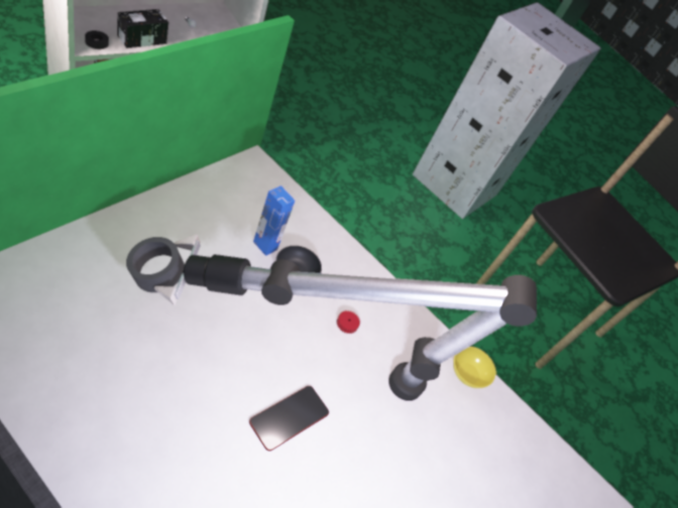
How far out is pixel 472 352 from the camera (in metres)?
1.383

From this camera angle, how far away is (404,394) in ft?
4.129

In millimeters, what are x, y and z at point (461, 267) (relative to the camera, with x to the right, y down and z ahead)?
(500, 56, 2488)

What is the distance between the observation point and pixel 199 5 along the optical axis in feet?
6.772

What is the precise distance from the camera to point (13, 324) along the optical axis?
1.131m

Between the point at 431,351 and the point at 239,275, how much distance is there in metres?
0.393

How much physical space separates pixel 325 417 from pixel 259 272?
1.038 ft

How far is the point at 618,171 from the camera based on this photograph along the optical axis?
2.231 metres

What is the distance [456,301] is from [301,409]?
380 millimetres

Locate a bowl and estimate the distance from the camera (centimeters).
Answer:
(474, 368), 138.2 centimeters

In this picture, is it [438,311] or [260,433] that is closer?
[260,433]

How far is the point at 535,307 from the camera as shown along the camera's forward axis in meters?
1.006

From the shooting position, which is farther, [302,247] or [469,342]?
[302,247]

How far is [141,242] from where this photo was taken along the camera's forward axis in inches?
47.11

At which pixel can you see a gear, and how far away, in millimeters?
(348, 322), 1341 millimeters

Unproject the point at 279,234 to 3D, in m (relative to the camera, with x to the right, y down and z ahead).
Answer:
(-0.132, -0.044, 1.372)

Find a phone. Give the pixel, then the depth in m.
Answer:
[289,417], 1.170 m

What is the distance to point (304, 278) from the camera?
3.671 ft

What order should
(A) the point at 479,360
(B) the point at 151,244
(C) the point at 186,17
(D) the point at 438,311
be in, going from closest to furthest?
(B) the point at 151,244 < (A) the point at 479,360 < (C) the point at 186,17 < (D) the point at 438,311

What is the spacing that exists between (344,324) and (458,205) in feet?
4.798
